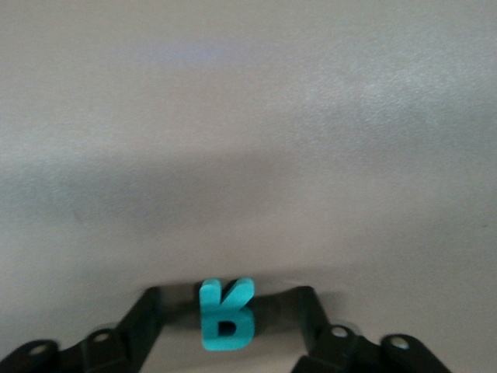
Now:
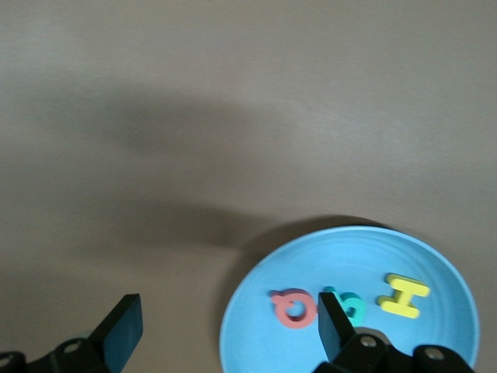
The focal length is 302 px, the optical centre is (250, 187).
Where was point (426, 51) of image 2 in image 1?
out of view
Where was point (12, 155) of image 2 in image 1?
[440, 41]
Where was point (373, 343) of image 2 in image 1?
on the gripper
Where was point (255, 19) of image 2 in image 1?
out of view
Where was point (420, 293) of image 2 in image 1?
out of view
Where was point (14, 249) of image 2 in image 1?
[470, 204]
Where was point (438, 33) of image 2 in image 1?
out of view
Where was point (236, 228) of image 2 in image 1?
out of view
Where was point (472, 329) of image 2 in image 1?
out of view
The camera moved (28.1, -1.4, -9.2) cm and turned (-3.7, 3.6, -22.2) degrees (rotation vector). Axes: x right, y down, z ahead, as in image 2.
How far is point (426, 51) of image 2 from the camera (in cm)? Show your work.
In image 1: out of view, so can't triangulate
Depth ≈ 21.1 cm
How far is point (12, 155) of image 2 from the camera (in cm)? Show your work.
In image 1: (440, 41)
Lens distortion: small
With the camera's turn undone = (440, 41) rotated by (3.7, -3.6, 22.2) degrees = (462, 102)
Disparity in x = 462 - 12 = 450 px
Pixels from centre = 462 - 250 = 212 px
Depth = (focal length × move right - pixels from centre × move ahead) / disparity = (302 × 28.1 - 212 × (-9.2)) / 450 = (8486.2 - (-1950.4)) / 450 = 10436.6 / 450 = 23.2 cm
